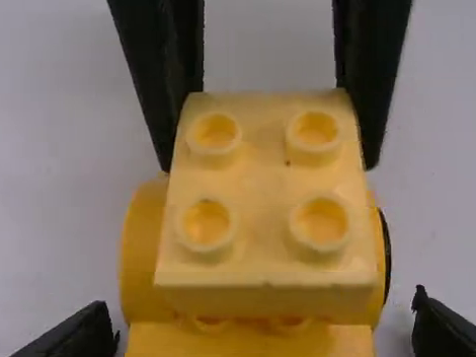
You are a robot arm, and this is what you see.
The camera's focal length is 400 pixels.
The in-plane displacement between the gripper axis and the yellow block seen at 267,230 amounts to 0.0 cm right and 3.8 cm up.
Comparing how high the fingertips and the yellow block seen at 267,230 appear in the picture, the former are lower.
